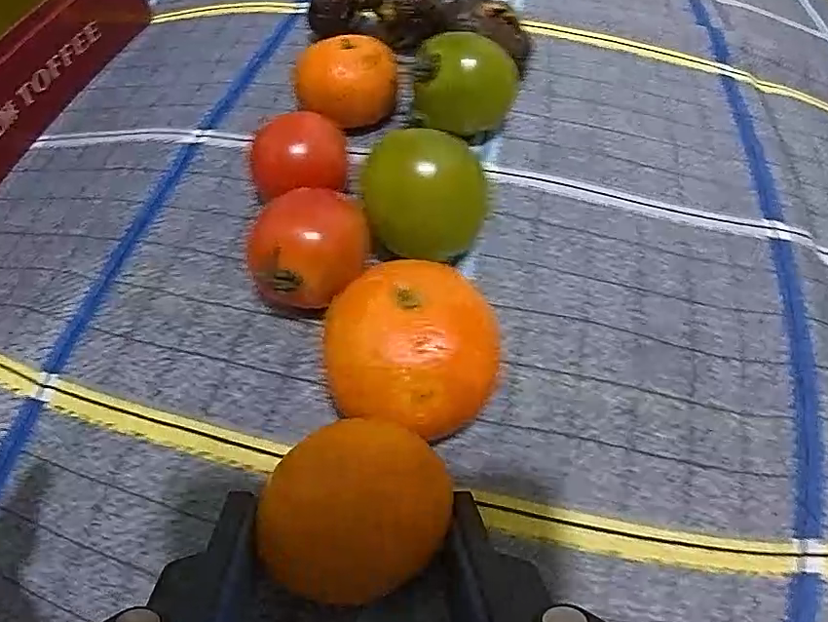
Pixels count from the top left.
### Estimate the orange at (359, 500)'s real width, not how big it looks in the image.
Looks like 3.3 centimetres.

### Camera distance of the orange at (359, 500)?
About 9.9 centimetres.

